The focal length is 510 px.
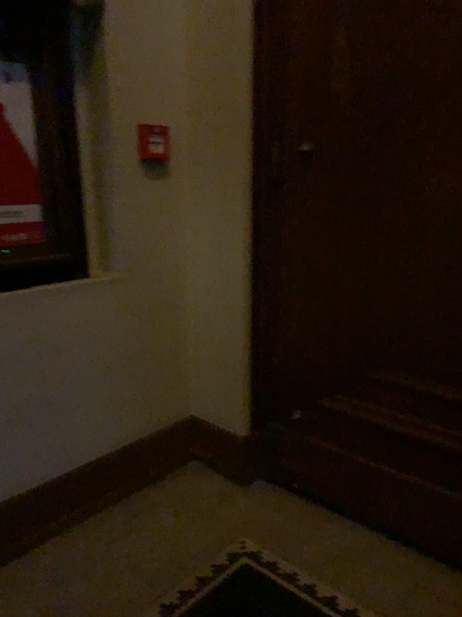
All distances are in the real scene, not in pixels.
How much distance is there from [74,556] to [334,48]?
6.68 ft

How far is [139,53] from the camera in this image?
1972mm

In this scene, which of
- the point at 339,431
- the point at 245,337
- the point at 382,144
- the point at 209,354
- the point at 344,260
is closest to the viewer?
the point at 382,144

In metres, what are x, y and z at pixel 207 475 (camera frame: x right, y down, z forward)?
(-0.11, 0.80, 2.36)

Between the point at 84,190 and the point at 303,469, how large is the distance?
146cm

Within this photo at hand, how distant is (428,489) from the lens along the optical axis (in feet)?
5.90

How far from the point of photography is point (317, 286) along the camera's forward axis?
1997 millimetres

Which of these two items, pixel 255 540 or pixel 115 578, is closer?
pixel 115 578

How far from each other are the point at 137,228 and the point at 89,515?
3.87 feet

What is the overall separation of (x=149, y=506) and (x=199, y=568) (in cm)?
43

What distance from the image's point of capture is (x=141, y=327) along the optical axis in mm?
2184

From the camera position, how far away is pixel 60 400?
1.94 m

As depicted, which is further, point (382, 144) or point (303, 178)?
point (303, 178)

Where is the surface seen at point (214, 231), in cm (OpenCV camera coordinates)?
(-7, -31, 222)

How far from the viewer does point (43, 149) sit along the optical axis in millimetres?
1848

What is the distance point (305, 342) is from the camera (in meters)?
2.08

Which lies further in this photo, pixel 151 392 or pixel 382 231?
pixel 151 392

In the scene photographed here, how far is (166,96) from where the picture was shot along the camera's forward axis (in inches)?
82.4

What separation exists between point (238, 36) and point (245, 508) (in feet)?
6.21

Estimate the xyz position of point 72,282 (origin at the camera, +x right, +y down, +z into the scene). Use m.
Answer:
(-0.59, -0.07, 1.92)

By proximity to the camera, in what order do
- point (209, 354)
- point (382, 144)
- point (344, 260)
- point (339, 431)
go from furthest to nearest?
point (209, 354), point (339, 431), point (344, 260), point (382, 144)

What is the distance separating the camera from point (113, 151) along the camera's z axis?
2.01m

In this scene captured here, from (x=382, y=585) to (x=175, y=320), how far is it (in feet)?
4.32
